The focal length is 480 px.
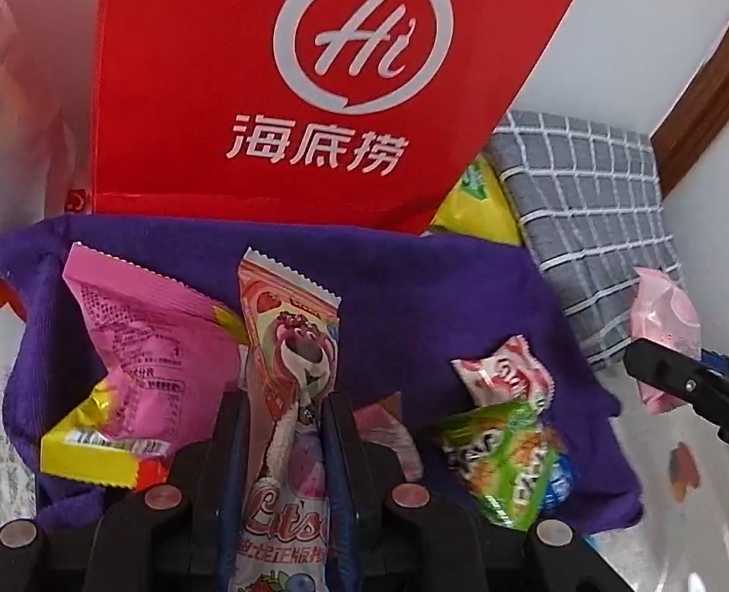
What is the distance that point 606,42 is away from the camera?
387 mm

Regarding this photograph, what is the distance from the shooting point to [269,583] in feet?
0.263

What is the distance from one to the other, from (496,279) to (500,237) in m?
0.037

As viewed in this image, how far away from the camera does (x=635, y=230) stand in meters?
0.485

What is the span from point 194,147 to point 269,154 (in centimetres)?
3.8

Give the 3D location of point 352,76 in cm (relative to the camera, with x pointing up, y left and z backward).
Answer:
(9.9, 0.3, -20.0)

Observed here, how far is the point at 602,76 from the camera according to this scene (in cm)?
42.7

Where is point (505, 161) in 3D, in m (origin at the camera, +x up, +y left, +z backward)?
(0.106, -0.117, -0.363)

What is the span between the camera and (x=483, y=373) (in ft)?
0.923

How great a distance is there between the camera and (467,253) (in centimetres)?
33.2

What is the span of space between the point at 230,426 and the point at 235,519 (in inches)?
0.83

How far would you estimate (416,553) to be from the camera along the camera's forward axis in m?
0.068

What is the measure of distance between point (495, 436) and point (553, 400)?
0.116 m

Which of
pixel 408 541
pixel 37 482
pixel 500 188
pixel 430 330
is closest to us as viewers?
pixel 408 541

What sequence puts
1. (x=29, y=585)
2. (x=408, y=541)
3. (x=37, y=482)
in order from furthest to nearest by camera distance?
(x=37, y=482) > (x=408, y=541) > (x=29, y=585)

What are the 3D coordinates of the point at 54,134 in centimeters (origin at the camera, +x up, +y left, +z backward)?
(8.7, 16.1, -20.2)

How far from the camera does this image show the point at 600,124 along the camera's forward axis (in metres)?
0.451

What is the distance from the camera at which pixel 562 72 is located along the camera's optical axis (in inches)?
15.88

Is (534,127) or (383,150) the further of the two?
(534,127)

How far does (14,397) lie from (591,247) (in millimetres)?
441

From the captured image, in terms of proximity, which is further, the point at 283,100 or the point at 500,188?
the point at 500,188

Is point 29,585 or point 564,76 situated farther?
point 564,76

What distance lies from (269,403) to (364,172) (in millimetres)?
175
